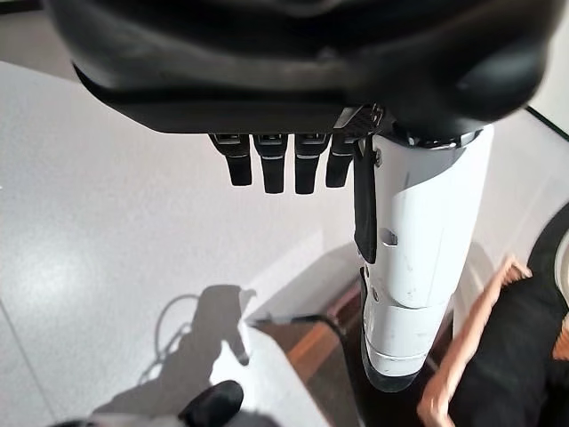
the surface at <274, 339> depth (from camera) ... 642 millimeters
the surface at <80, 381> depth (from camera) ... 525 millimeters
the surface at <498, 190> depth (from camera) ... 1257 millimeters
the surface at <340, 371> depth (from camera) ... 654 millimeters
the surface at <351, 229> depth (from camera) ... 814 millimeters
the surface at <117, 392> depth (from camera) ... 532 millimeters
